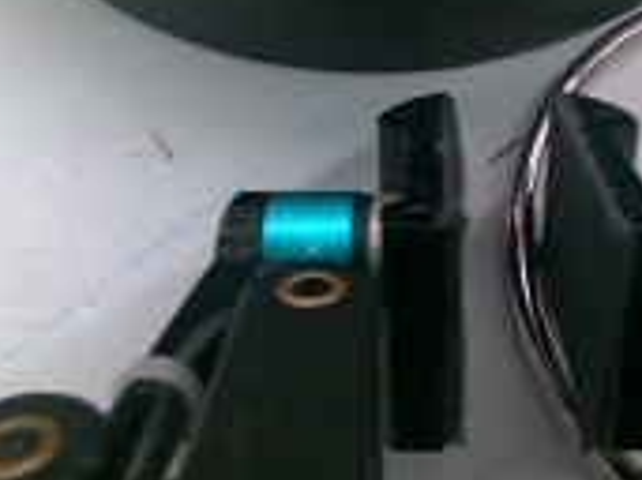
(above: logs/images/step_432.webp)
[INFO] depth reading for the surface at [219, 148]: 0.121 metres
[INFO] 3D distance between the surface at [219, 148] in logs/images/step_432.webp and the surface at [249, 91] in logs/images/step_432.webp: 0.010 metres
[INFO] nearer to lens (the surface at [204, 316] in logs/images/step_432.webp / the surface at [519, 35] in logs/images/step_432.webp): The surface at [204, 316] in logs/images/step_432.webp
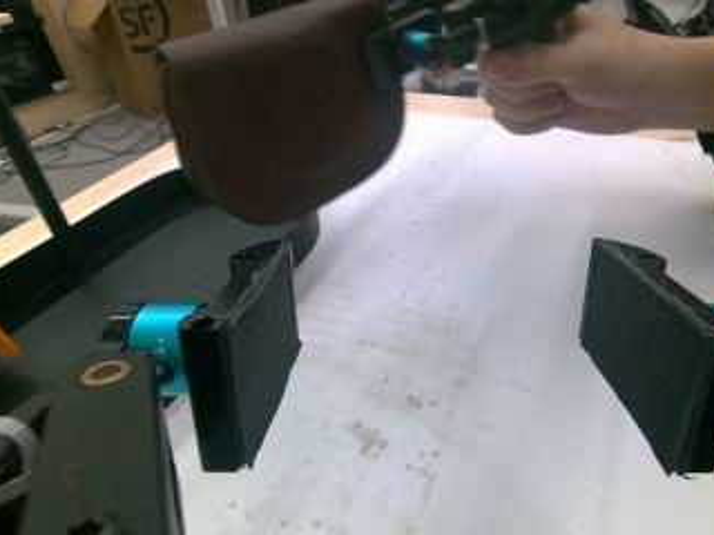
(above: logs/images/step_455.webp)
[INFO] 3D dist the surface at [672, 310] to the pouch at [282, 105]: 0.168 metres
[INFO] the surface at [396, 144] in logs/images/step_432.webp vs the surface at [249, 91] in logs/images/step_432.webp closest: The surface at [396, 144] in logs/images/step_432.webp
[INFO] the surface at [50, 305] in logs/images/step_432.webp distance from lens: 0.116 metres
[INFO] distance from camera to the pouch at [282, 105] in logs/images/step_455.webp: 0.201 metres
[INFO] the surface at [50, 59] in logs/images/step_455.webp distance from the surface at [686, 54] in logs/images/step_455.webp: 2.871 metres
